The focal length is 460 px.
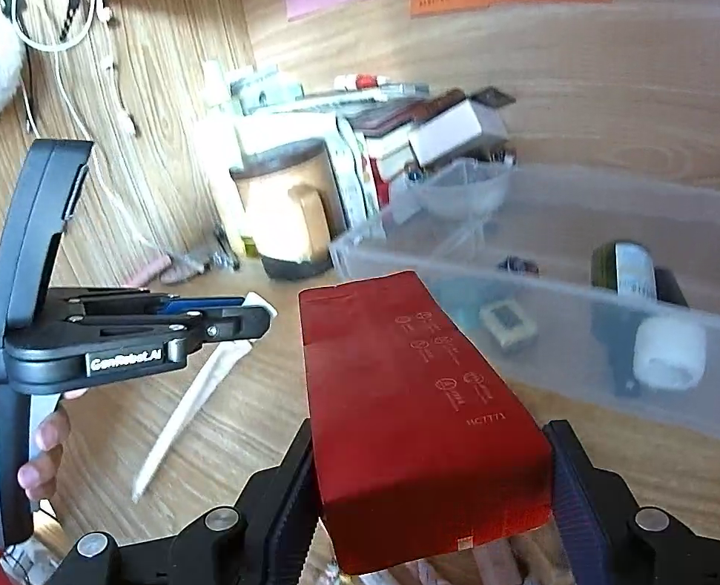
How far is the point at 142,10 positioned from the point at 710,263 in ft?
2.091

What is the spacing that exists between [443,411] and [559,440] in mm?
30

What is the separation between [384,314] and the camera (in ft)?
0.536

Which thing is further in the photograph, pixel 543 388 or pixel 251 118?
pixel 251 118

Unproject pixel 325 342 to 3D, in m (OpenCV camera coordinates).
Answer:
(-0.011, 0.016, 0.151)

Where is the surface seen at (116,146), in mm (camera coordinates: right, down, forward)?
(-289, -170, 462)

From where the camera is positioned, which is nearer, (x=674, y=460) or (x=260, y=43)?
(x=674, y=460)

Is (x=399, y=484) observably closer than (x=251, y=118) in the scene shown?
Yes

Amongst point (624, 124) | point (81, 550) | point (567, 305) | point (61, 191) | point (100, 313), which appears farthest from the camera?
point (624, 124)

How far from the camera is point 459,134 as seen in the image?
1.288 ft

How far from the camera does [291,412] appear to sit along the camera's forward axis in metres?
0.278

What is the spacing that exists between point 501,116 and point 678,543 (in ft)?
1.455

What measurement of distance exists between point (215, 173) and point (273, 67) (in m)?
0.206

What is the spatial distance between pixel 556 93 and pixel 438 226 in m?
0.187

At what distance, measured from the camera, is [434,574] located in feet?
0.537

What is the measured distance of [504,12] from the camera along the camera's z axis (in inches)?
14.42

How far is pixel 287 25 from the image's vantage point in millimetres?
522

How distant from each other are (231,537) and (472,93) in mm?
448

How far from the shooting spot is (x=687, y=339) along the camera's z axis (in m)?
0.158

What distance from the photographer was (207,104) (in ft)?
1.360

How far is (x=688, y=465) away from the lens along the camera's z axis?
0.166 meters

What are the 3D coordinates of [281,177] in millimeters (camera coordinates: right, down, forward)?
(-66, -94, 367)

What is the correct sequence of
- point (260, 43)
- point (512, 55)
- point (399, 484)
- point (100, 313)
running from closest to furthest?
1. point (399, 484)
2. point (100, 313)
3. point (512, 55)
4. point (260, 43)
